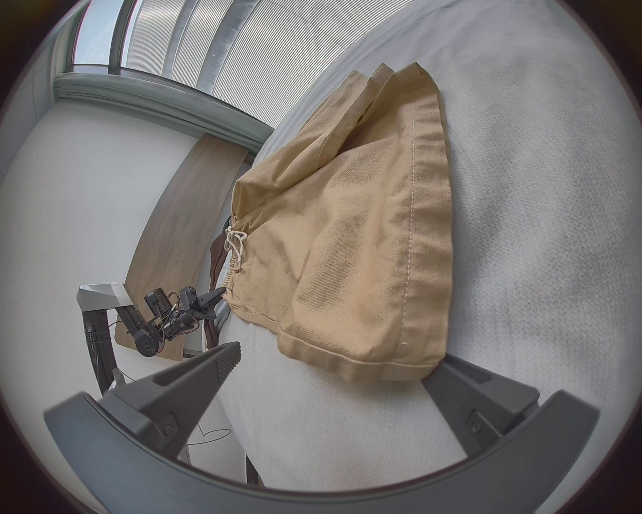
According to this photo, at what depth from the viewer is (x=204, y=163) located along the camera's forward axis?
0.975 m

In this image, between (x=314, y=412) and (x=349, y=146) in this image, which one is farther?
(x=349, y=146)

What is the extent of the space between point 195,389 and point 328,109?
34.6 centimetres

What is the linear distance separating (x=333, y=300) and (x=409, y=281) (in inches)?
1.58

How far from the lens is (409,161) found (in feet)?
0.283

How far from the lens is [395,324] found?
0.214ft

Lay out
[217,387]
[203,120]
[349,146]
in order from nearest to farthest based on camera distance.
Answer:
[217,387], [349,146], [203,120]

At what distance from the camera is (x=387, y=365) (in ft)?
0.204

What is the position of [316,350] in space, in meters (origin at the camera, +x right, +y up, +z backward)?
(-0.002, -0.046, -0.079)

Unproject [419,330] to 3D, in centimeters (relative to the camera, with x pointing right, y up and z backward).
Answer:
(4.0, -3.0, -6.2)

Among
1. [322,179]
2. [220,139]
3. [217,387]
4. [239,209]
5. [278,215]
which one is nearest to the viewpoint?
[217,387]

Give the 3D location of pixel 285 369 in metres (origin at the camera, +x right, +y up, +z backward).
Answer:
(-0.035, -0.111, -0.153)

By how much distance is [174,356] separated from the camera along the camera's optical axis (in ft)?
2.089

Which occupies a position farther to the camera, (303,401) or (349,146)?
(349,146)

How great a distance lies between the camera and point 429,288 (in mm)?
66

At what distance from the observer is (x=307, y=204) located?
8.03 inches

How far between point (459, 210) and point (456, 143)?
0.047 meters

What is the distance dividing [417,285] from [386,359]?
3.4cm

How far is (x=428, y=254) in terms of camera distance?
0.228 feet

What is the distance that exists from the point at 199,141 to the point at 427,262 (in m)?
1.571

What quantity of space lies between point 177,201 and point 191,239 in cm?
27.1

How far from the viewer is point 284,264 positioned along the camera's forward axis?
0.695 feet

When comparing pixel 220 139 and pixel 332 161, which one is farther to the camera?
pixel 220 139
